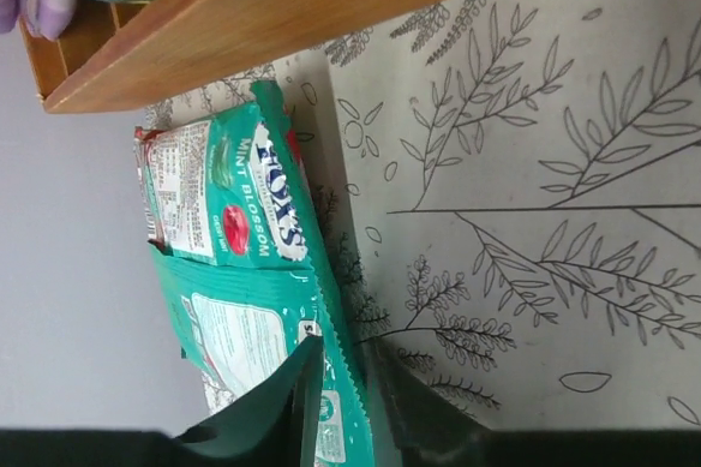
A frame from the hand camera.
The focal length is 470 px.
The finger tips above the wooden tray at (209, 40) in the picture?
No.
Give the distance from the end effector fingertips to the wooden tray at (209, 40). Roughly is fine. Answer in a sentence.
The separation between the fingertips and the wooden tray at (209, 40) measures 9 cm.
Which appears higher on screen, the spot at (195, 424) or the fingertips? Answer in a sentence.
The fingertips are higher in the camera image.
